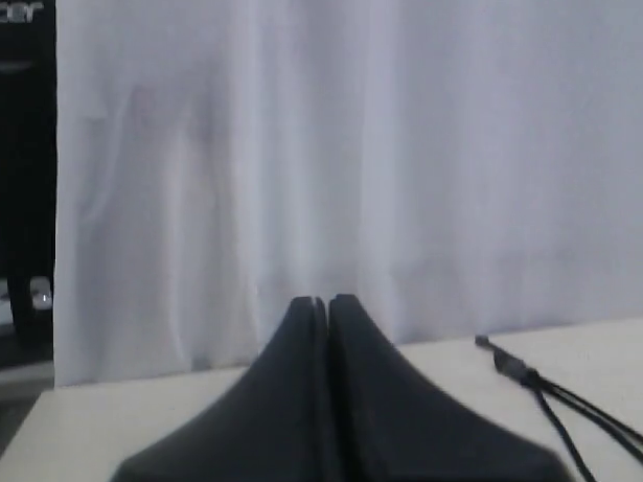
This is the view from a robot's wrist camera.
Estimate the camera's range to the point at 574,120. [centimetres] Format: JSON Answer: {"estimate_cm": 70.2}
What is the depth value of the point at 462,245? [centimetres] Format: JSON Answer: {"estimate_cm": 71.7}
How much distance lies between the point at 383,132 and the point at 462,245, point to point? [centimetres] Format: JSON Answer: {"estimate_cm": 19.6}
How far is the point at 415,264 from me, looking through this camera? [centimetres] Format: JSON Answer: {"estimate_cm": 71.0}
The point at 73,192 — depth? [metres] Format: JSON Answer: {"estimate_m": 0.612}
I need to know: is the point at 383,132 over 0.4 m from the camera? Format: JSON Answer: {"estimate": true}
